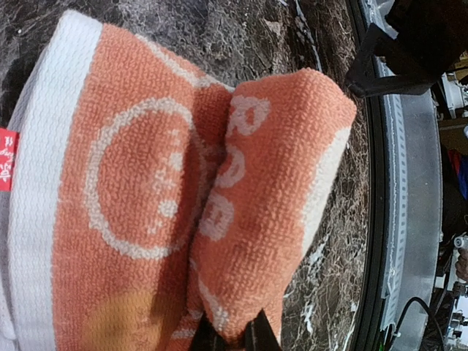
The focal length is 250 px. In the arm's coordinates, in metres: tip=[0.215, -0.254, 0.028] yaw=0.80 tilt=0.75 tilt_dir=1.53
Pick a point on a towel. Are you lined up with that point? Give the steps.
Towel: pixel (171, 189)
Where the gripper would land, going straight down: (208, 293)
Error right in the picture ~ -0.027 m
Error up in the picture ~ 0.049 m
Picture right, in the arm's axes = (cos(yaw), sin(yaw)) = (cos(0.80), sin(0.80)) = (0.697, 0.717)
Picture up, in the arm's axes = (-sin(yaw), cos(yaw)) = (-0.717, 0.697)
Move = error right * picture right + error up * picture up = -0.027 * (0.697, 0.717) + 0.049 * (-0.717, 0.697) = (-0.054, 0.015) m
Target = tip + move = (0.215, -0.254) + (-0.054, 0.015) = (0.161, -0.239) m
Distance to move = sqrt((-0.054)**2 + 0.015**2) = 0.056 m
Lined up (within 0.02 m)? 0.056 >= 0.02, so no
